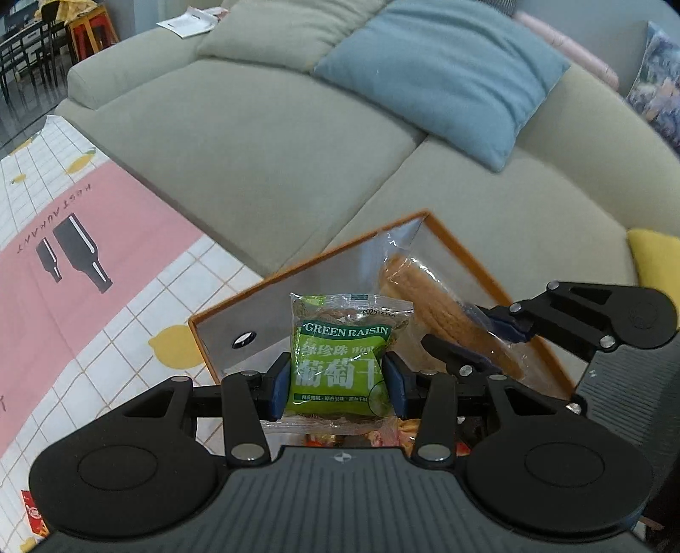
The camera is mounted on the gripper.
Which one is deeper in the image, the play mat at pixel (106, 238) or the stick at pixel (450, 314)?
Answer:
The play mat.
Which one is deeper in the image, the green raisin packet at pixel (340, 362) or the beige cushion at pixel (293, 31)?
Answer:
The beige cushion.
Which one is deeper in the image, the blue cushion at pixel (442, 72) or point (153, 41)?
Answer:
Point (153, 41).
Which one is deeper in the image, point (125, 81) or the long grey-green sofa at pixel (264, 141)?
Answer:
Point (125, 81).
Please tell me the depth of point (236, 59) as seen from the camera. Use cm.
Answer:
62.6 cm.
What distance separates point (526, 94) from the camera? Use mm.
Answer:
472 mm.
